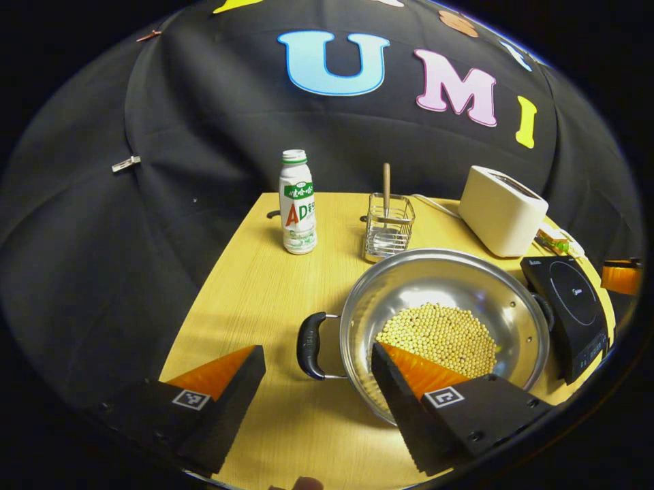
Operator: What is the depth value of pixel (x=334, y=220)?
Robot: Approximately 20in.
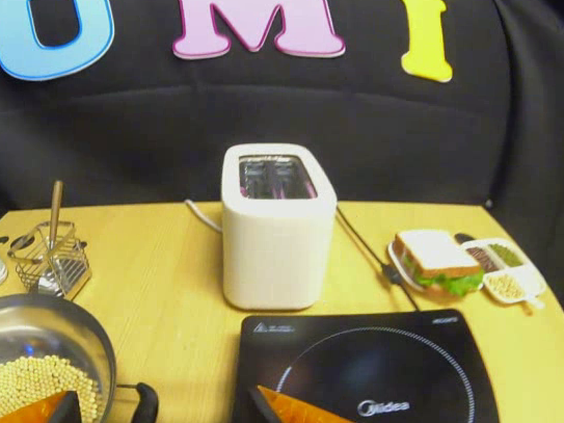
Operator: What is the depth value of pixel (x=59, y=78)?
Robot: Approximately 23in.
